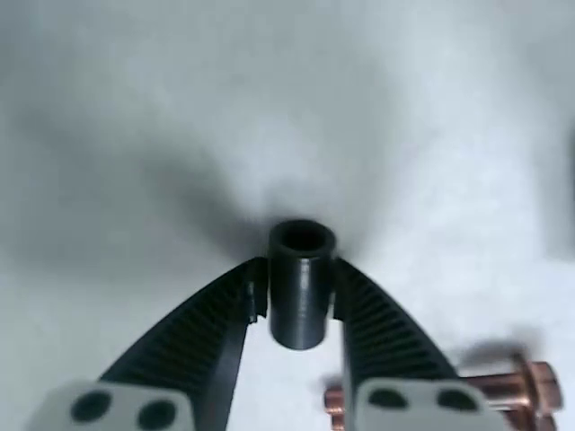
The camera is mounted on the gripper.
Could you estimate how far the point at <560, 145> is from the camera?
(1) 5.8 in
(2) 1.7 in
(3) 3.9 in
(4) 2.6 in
3
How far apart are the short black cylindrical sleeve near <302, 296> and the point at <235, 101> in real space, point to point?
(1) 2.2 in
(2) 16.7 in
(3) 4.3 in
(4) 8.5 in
1
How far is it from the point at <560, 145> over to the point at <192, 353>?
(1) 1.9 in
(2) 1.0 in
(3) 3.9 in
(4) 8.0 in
3
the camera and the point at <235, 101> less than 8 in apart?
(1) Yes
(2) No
1
